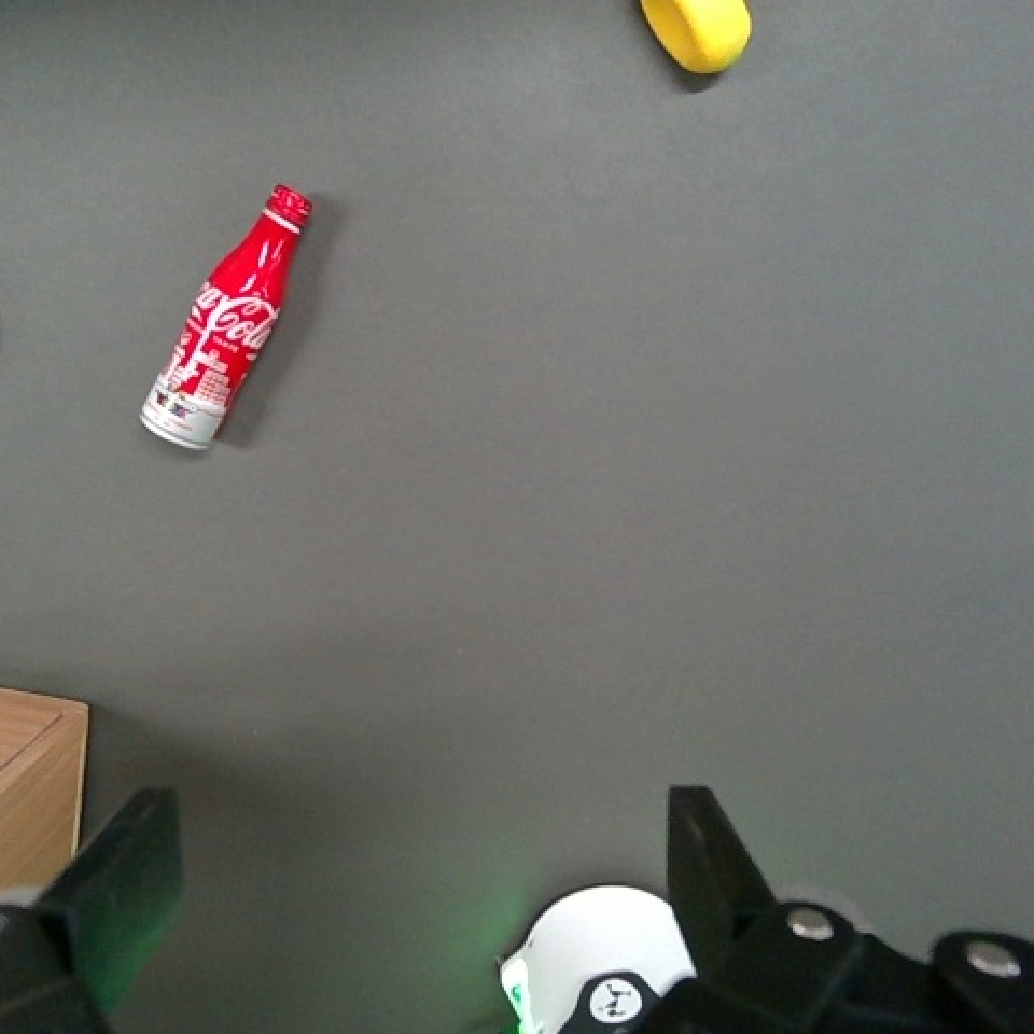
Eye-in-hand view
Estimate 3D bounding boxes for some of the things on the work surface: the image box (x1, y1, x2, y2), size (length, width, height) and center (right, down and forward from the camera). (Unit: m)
- red coca-cola bottle: [140, 185, 312, 450]; [0.187, 0.051, 0.051]; [-0.192, -0.138, 0.567] m

